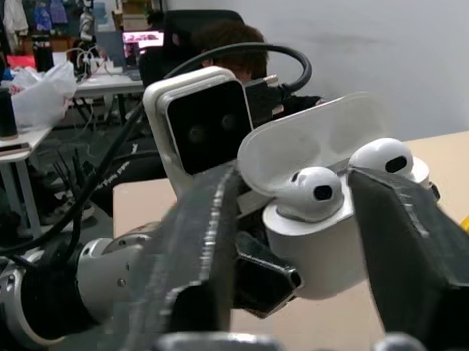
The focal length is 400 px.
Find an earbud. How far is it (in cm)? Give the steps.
Position in the image: (311, 197)
Edge pixels: (310, 167), (310, 222)
Span in the image = 222 - 167 = 55 px
Real span: about 1.8 cm
Distance from the camera = focal length * real span / span in the image = 400 * 1.8 / 55 = 13.1 cm
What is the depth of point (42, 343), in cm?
26.3
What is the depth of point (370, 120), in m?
0.140
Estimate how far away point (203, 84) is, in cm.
18.8
